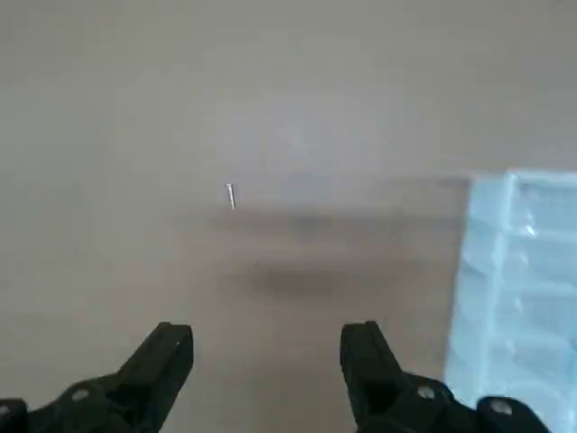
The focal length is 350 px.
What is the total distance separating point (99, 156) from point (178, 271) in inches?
7.04

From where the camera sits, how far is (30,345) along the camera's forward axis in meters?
0.481

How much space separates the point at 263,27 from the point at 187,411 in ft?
1.717

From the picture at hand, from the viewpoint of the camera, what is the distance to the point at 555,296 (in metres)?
0.387

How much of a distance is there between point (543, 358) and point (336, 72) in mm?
418

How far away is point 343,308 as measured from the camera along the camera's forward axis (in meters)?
0.467

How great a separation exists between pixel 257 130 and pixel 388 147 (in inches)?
6.51

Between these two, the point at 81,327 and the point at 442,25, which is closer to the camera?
the point at 442,25

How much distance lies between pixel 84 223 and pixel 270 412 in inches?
14.29

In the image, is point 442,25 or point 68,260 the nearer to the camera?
point 442,25

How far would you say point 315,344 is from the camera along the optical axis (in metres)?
0.474

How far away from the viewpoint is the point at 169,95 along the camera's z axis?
432 mm

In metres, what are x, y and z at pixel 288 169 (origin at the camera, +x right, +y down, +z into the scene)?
(-0.004, -0.065, 0.443)

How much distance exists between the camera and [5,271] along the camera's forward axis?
1.532 ft

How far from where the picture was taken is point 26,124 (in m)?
0.440

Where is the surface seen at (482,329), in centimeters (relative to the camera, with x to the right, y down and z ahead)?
(20.9, 11.9, 37.7)

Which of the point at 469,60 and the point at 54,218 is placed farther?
the point at 54,218

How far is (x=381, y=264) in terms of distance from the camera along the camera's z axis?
1.504 ft

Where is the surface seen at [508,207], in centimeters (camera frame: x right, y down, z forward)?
(22.1, -1.3, 35.1)

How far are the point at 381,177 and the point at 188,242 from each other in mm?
263

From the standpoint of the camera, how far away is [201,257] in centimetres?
46.0
